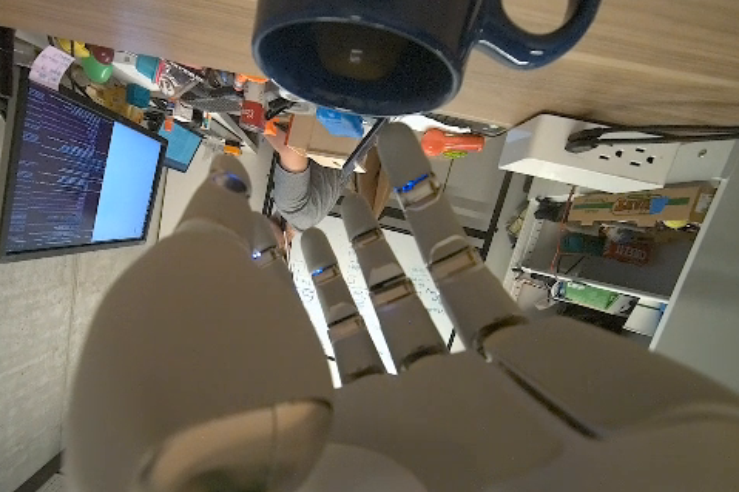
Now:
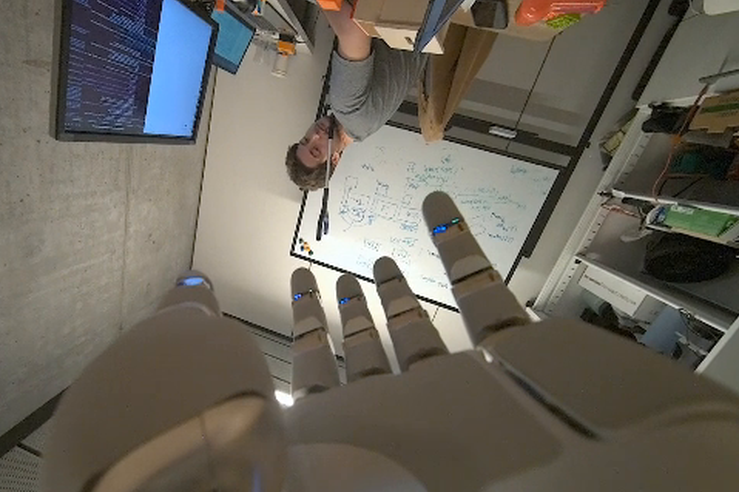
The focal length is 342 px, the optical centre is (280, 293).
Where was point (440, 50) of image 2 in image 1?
[362, 170]
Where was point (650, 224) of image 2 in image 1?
[555, 296]
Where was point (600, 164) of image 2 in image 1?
[509, 243]
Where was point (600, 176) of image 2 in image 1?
[510, 254]
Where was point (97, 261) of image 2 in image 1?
[37, 360]
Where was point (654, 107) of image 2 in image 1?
[540, 200]
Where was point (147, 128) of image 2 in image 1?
[95, 237]
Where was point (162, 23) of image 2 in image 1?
[112, 146]
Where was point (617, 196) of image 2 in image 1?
[526, 272]
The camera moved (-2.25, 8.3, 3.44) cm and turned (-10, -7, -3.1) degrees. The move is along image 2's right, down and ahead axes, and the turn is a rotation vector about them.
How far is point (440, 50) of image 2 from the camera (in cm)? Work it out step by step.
Match in image 1: (362, 170)
Lens distortion: small, but non-square pixels can throw off triangulation
Depth by eye ≈ 86.7 cm
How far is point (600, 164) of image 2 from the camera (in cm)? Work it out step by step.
Match in image 1: (509, 243)
Lens distortion: small, but non-square pixels can throw off triangulation
Depth by eye ≈ 164.0 cm
